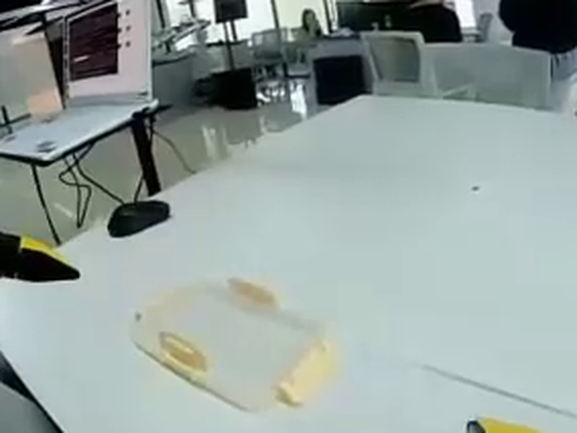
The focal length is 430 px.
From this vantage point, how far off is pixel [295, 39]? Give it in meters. 5.18 meters
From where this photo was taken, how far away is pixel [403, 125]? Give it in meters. 0.95 meters
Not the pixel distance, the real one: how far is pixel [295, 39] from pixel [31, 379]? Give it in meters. 5.43 meters
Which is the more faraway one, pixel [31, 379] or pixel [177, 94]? pixel [177, 94]
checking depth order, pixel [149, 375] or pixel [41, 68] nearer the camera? pixel [149, 375]
